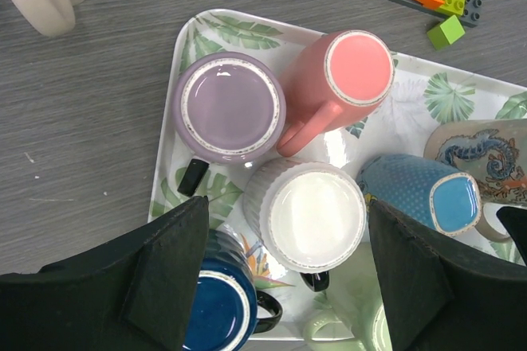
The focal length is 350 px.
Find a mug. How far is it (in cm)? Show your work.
Position in the image: (229, 106)
Edge pixels: (175, 126), (284, 118)
Size in the image = √((284 - 175)² + (126 - 118)²) = 109 px
Physical size ≈ 7.8 cm
Depth = focal length × physical size / size in the image = 350 × 7.8 / 109 = 25.0 cm
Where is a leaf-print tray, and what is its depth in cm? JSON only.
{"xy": [442, 94], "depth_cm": 39.5}
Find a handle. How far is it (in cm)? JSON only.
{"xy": [301, 132], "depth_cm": 27.8}
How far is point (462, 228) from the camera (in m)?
0.28
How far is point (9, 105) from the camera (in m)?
0.29
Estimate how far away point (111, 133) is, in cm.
30.9
